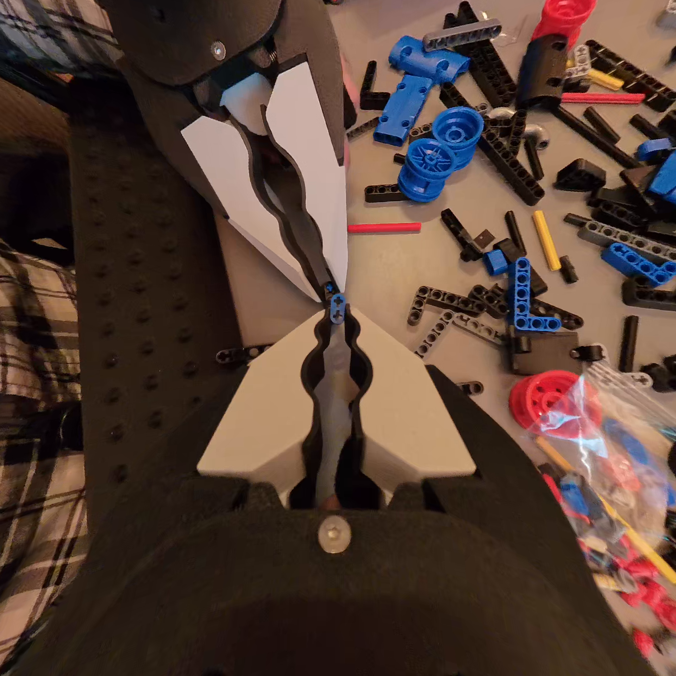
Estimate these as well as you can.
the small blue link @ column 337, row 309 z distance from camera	14 cm
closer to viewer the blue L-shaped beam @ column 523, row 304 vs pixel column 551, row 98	the blue L-shaped beam @ column 523, row 304
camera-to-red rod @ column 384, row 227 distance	18 cm
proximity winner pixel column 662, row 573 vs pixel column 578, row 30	pixel column 662, row 573
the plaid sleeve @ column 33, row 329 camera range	18 cm
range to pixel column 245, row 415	8 cm
